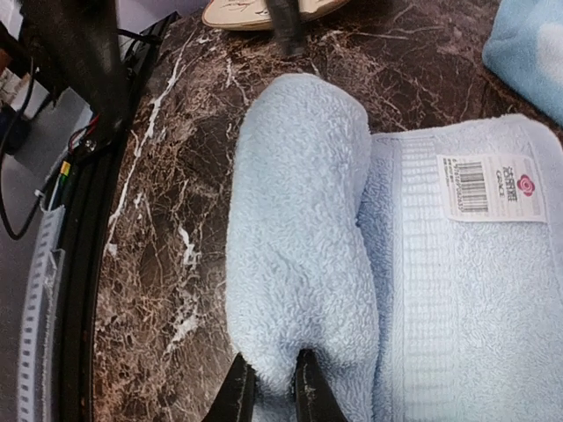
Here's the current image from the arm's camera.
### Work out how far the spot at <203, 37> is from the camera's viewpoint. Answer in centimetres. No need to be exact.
About 30 cm from the camera.

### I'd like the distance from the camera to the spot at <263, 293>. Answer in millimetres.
Its depth is about 85 mm.

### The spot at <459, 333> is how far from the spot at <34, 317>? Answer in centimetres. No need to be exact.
It's about 31 cm.

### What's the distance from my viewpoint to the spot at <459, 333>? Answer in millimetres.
The depth is 92 mm.

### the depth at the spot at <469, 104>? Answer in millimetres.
141 mm or so.

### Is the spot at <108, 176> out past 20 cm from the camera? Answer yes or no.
yes

